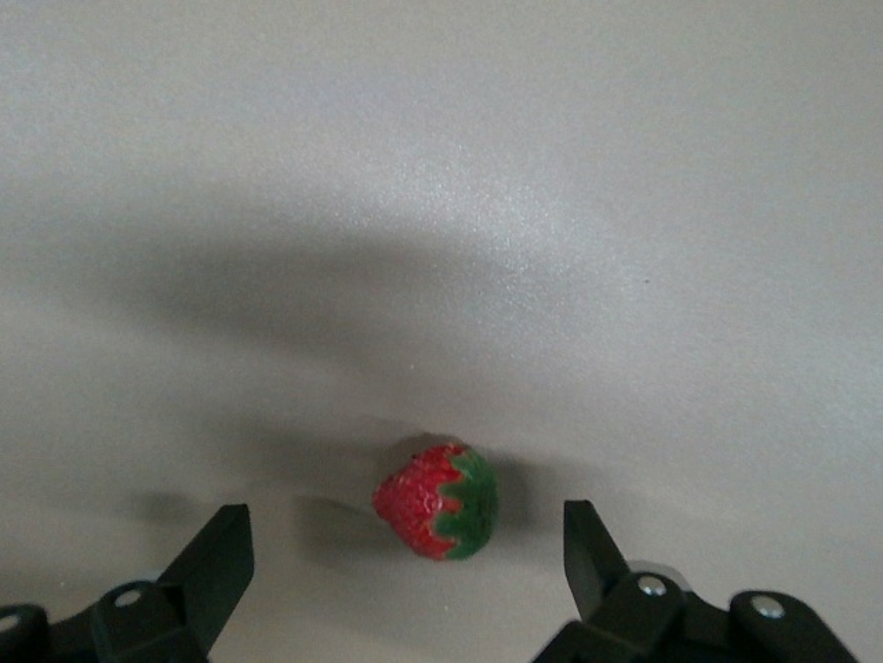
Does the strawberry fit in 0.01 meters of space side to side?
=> No
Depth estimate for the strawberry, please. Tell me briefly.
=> In this image, the depth of the strawberry is roughly 0.149 meters.
